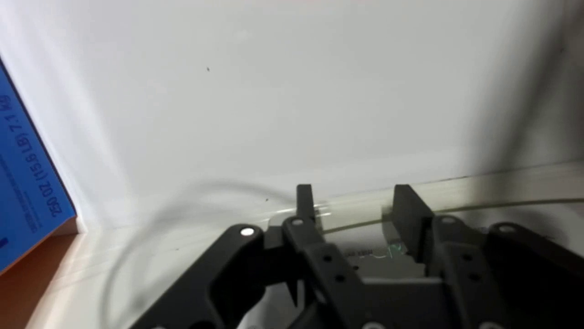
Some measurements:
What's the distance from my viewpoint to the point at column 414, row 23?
Roughly 20.1 centimetres.
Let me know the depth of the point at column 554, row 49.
About 20.5 centimetres from the camera.
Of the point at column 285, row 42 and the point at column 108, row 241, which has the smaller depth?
It looks like the point at column 285, row 42 is nearer.
